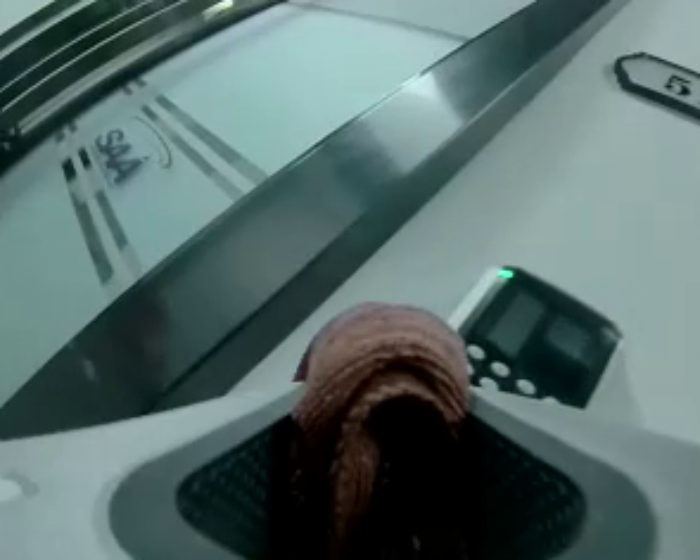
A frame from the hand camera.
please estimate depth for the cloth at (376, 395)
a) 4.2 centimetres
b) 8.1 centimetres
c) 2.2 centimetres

b) 8.1 centimetres

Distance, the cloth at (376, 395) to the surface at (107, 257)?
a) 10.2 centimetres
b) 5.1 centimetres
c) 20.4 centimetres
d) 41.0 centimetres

d) 41.0 centimetres

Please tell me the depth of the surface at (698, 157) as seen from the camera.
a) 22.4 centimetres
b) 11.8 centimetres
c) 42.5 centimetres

a) 22.4 centimetres

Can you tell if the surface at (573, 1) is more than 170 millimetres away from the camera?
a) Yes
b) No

a) Yes

